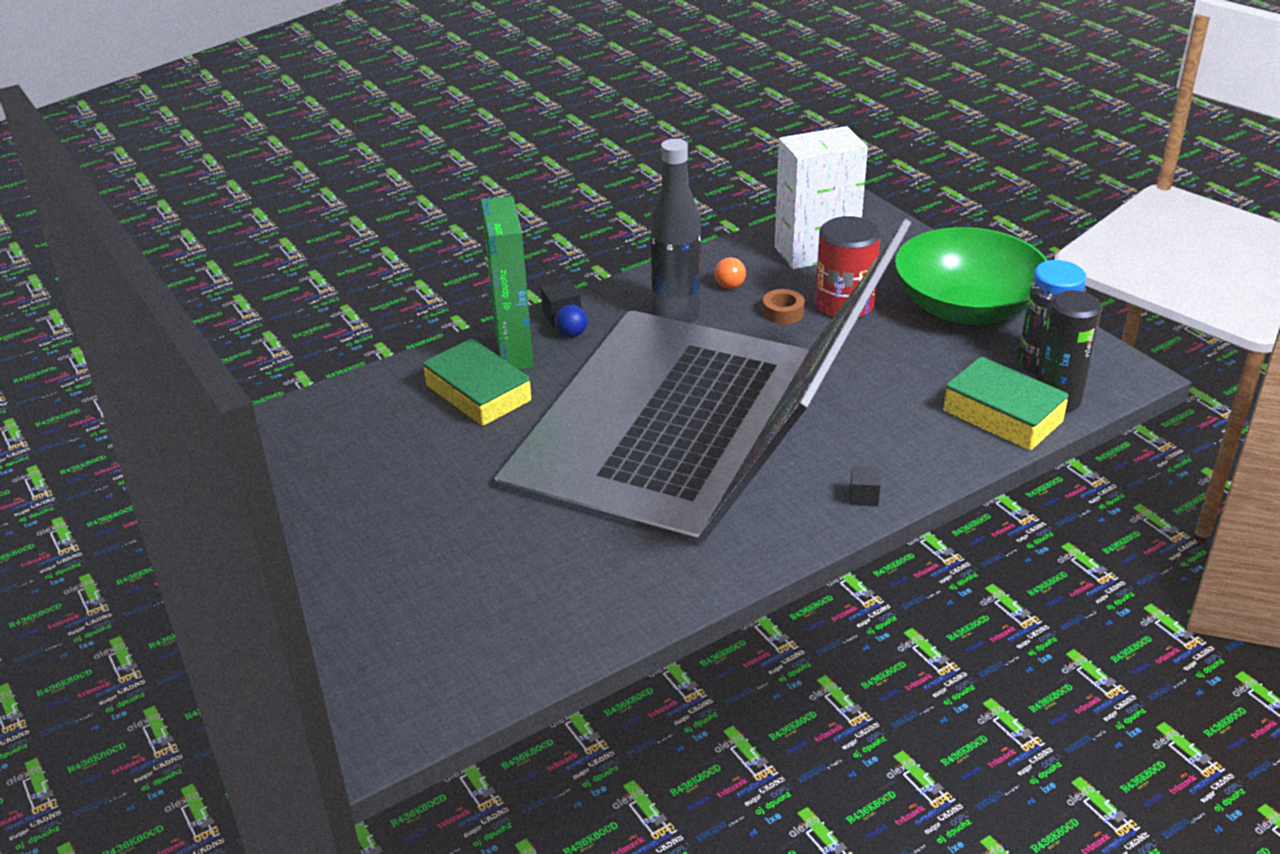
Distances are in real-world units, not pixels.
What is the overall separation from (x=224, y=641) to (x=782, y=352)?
0.72m

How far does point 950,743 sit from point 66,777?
145.7 centimetres

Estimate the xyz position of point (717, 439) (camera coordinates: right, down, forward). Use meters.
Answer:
(0.085, 0.014, 1.525)

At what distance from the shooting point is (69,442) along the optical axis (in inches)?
118.08

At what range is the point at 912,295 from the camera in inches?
66.72

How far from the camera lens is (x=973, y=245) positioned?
179.1 centimetres

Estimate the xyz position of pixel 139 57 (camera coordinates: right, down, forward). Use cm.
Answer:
(-162.9, -120.3, 453.2)

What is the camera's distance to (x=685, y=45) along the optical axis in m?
4.62

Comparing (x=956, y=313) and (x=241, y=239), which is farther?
(x=241, y=239)

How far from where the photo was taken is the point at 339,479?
1507 millimetres

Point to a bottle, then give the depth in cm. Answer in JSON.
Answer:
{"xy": [675, 240], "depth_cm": 165.3}

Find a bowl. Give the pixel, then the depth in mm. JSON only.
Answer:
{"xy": [968, 274], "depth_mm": 1788}

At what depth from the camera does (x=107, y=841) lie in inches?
86.11

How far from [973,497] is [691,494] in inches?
11.81

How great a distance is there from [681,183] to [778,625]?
1.12m

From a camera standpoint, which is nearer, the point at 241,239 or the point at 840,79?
the point at 241,239

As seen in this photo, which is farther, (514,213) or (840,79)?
(840,79)

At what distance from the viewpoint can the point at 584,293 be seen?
1792 mm

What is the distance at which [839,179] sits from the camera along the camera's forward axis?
1766 mm
